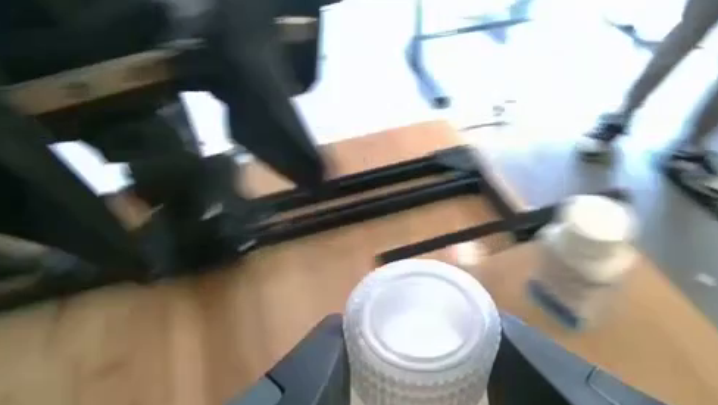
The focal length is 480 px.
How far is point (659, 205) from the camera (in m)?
1.757
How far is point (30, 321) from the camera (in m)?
0.521
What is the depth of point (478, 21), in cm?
286.6
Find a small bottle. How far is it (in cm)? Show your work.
Position in the image: (420, 315)
Edges: (352, 380), (486, 380)
Size in pixels = 486 − 352 = 134 px
Physical size ≈ 2.6 cm
Depth = focal length × physical size ÷ size in pixels = 480 × 2.6 ÷ 134 = 9.3 cm
